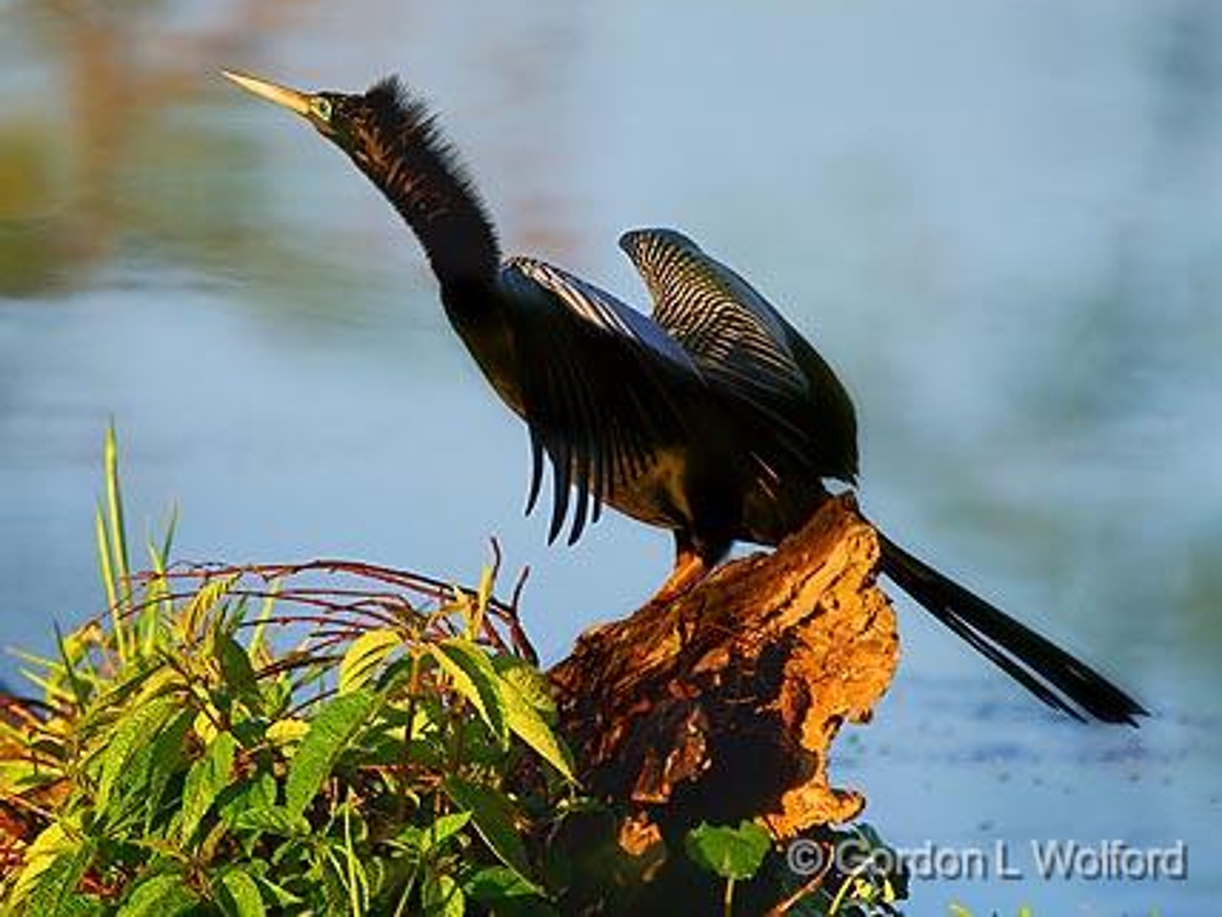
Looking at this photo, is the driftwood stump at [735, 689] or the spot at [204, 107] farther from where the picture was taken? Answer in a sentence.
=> My answer is the spot at [204, 107].
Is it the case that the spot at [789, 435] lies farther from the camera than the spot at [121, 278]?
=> No.
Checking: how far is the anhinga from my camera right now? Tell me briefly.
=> About 2.66 meters from the camera.
